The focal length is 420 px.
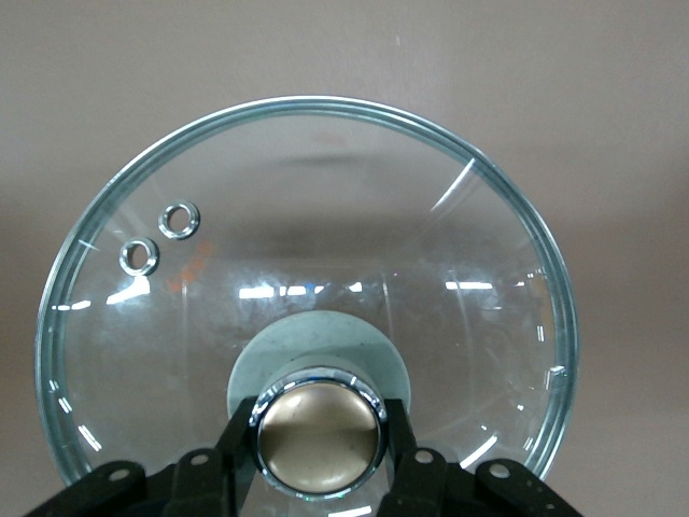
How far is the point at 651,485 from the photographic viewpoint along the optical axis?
0.371 meters

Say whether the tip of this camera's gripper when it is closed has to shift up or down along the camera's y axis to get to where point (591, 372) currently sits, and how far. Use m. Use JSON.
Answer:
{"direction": "down", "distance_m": 0.029}

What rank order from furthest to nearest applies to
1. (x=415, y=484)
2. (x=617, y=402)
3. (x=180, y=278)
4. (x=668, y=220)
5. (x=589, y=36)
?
(x=617, y=402) → (x=668, y=220) → (x=589, y=36) → (x=180, y=278) → (x=415, y=484)

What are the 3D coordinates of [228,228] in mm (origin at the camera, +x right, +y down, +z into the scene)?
(-80, -23, 281)

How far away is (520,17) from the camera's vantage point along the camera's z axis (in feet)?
0.930

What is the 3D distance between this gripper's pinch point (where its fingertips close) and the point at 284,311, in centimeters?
7.6

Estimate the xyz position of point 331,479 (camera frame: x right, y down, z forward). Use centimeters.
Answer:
(-0.5, 6.8, 13.0)

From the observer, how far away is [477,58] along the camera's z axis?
0.289m

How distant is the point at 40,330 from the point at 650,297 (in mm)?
403

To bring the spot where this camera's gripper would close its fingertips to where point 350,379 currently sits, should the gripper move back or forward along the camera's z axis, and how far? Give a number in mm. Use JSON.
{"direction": "back", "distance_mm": 32}

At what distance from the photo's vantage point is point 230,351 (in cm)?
22.2

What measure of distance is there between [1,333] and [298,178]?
0.275 metres

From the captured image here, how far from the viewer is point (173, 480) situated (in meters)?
0.106

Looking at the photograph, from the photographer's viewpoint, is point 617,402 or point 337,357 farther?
point 617,402

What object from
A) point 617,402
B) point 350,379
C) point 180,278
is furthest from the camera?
point 617,402

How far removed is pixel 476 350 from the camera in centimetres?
23.9

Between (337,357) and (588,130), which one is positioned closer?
(337,357)

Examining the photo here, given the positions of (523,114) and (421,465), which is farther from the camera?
(523,114)

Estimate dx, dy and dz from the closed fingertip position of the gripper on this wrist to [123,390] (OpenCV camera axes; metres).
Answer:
(-0.100, 0.000, 0.040)

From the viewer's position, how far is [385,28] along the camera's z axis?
285 mm

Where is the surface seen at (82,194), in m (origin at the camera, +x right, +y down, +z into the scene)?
(-0.198, -0.051, 0.309)

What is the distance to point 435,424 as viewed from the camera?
0.251 metres

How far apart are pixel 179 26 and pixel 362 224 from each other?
0.185 m

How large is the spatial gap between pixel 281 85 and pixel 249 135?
0.141 ft

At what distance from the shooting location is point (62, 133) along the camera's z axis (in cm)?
29.9

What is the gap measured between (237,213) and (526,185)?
0.694 ft

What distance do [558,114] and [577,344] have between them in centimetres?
18.1
